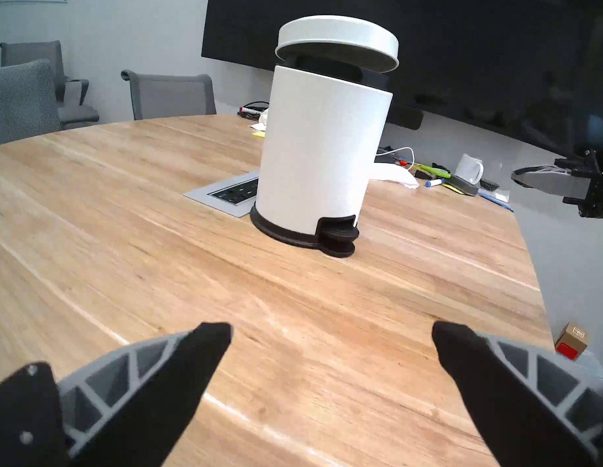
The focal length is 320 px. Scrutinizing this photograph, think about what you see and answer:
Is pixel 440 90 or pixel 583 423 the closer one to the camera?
pixel 583 423

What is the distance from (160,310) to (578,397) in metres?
0.324

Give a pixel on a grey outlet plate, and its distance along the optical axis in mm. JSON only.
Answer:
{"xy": [230, 194], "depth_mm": 593}

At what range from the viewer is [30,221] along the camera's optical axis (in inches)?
15.54

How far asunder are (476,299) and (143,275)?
1.419 feet

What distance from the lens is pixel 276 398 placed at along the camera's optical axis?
24.6 cm

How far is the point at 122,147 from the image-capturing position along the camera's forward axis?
71.9cm

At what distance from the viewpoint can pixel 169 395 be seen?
7.8 cm

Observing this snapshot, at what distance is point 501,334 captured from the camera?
364mm

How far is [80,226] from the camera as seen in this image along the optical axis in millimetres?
409

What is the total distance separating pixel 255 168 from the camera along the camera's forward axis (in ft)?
2.498

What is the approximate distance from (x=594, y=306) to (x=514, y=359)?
163.9 cm

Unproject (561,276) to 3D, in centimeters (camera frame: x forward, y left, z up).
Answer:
(116.4, -109.5, -18.1)

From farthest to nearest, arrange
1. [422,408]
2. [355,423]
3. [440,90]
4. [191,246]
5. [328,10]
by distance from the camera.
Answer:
[328,10] → [440,90] → [191,246] → [422,408] → [355,423]

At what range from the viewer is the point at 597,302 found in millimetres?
1126

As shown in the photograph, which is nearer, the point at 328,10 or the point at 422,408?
the point at 422,408

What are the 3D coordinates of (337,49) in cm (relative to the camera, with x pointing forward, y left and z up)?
(36.7, -4.0, 22.0)

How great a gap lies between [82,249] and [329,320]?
30.1cm
